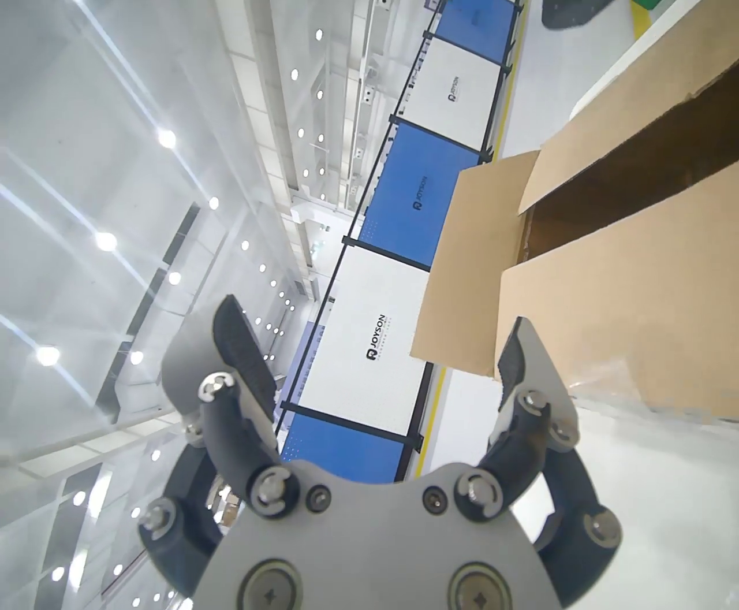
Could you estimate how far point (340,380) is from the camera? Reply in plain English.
It's about 2.22 metres away.
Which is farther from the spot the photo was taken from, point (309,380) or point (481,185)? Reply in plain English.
Point (309,380) is more distant.
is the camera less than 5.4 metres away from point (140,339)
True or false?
false
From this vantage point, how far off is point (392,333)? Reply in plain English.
Somewhere near 2.38 metres.
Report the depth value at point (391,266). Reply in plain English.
It's about 2.48 metres away.
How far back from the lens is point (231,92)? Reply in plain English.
Point (231,92) sits about 8.30 metres away.
